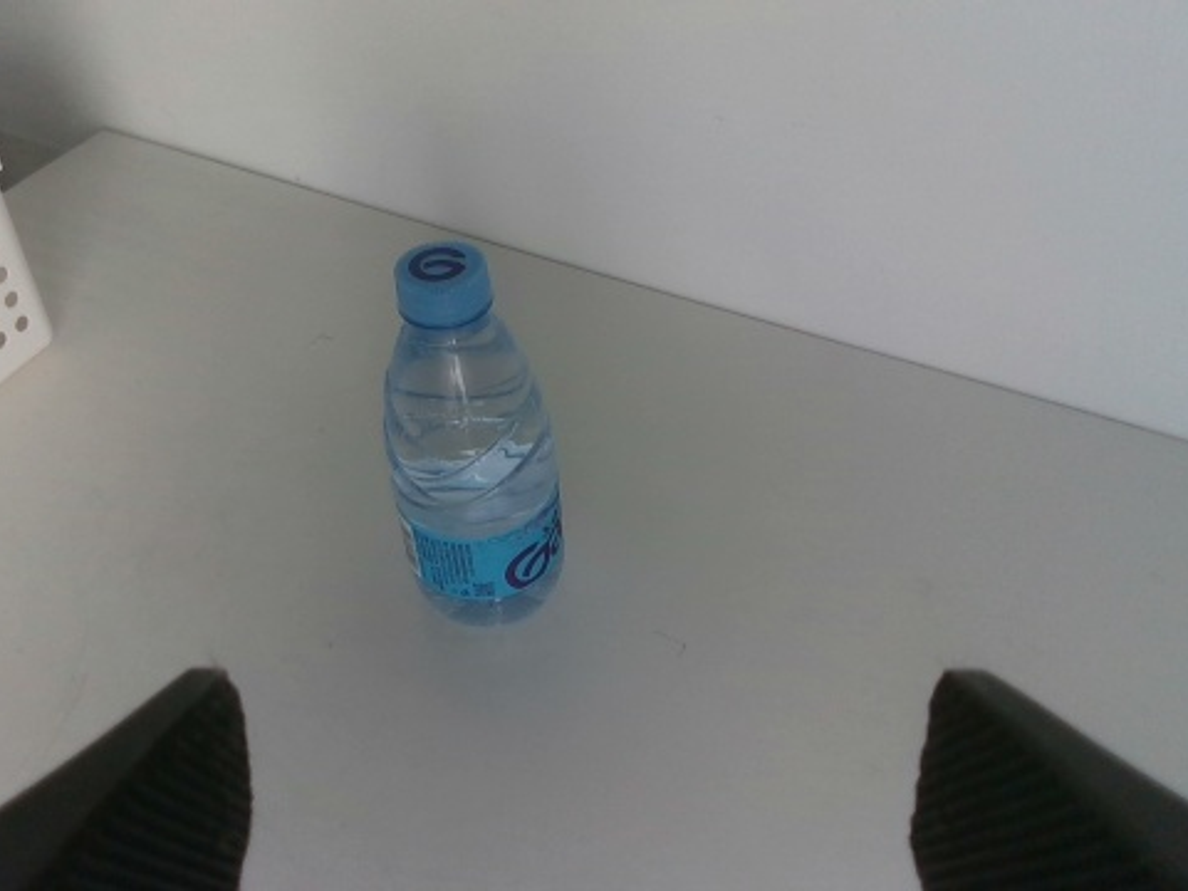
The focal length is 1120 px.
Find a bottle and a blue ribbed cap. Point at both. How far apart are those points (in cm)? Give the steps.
Bottle: pixel (469, 436), depth ≈ 39.4 cm
Blue ribbed cap: pixel (441, 271), depth ≈ 36.7 cm
Difference across the image ≈ 5.5 cm
Depth difference = 39.4 - 36.7 = 2.7 cm
Distance = √(difference across the image² + depth difference²) = √(5.5² + 2.7²) = 6.1 cm
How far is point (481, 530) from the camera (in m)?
0.421
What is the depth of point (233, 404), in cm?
57.8
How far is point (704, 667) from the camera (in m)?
0.448
